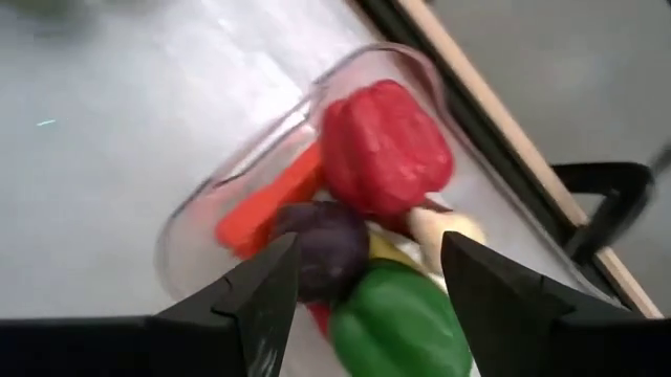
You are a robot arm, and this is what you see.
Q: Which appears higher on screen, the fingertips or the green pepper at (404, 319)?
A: The fingertips are higher in the image.
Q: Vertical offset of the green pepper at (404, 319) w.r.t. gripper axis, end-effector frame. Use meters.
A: Approximately 0.073 meters down.
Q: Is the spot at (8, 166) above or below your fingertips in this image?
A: In the image, the spot at (8, 166) is above the fingertips.
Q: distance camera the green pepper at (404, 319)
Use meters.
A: Looks like 0.182 meters.
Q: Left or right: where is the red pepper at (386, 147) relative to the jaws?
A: Going by the photo, right.
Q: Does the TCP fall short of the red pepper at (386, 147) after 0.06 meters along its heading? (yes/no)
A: yes
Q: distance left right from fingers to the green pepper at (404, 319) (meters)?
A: 0.024 meters right to line up with the green pepper at (404, 319).
